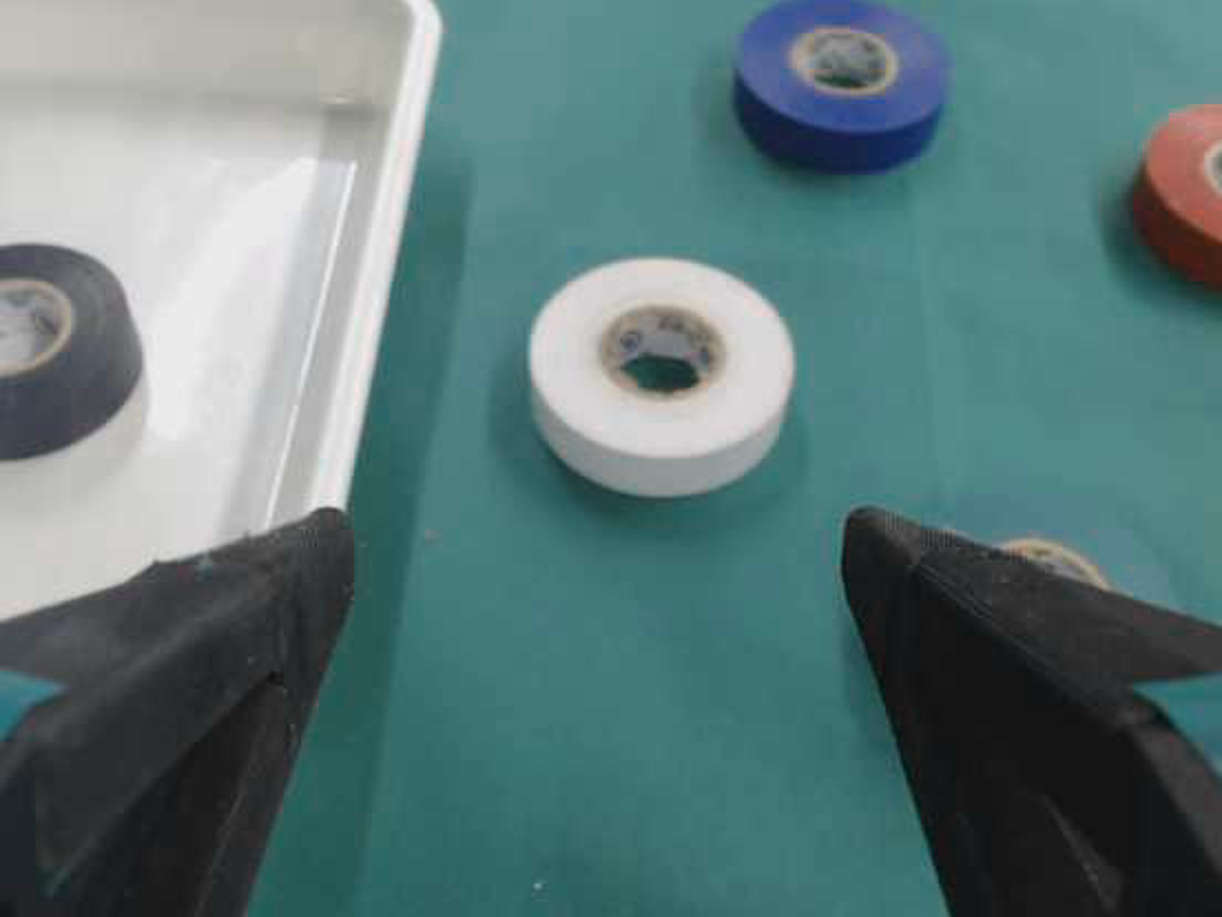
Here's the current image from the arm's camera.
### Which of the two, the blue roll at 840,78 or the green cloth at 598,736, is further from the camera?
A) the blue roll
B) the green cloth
A) the blue roll

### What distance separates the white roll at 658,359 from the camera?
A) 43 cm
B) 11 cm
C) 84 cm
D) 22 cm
A) 43 cm

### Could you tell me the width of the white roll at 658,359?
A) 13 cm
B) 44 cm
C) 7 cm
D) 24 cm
C) 7 cm

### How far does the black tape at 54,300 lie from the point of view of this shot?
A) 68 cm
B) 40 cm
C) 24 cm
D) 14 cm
B) 40 cm

